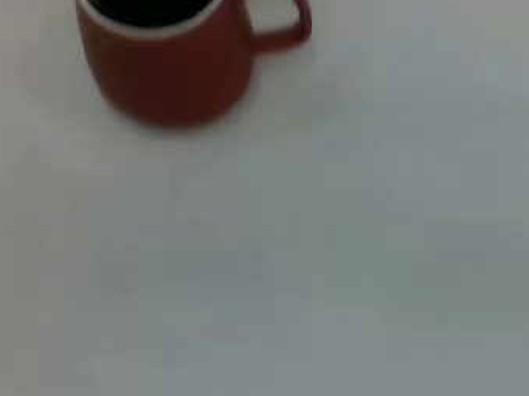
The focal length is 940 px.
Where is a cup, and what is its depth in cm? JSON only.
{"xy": [166, 62], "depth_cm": 50.2}
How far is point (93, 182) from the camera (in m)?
0.553
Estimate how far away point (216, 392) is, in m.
0.507
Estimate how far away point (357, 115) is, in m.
0.572
